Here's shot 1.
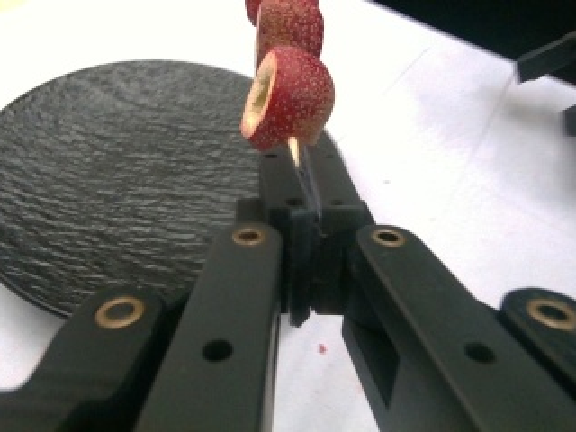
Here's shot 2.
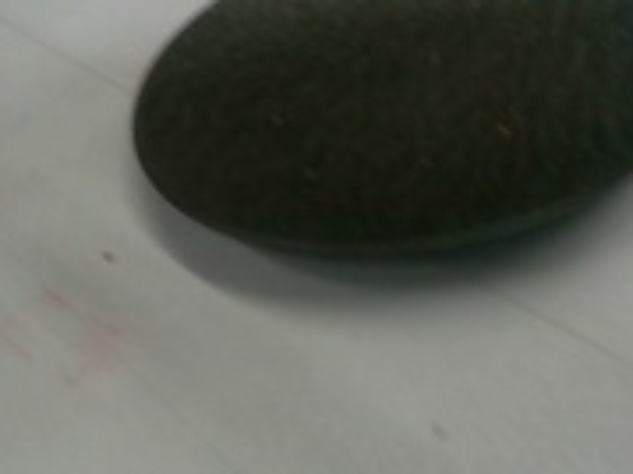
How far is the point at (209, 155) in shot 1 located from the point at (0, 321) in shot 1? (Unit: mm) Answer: 141
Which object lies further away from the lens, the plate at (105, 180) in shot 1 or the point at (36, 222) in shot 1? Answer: plate at (105, 180) in shot 1
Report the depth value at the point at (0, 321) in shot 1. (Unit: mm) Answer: 169
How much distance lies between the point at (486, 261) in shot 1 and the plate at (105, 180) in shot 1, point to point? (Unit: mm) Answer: 239
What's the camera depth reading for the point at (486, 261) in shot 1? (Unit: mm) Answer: 255
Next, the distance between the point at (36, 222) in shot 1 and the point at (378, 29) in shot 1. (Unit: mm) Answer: 408
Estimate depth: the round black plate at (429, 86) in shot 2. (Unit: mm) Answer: 299
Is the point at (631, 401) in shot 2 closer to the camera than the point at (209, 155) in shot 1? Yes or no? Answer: Yes.
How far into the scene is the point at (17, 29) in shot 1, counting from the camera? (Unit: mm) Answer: 313
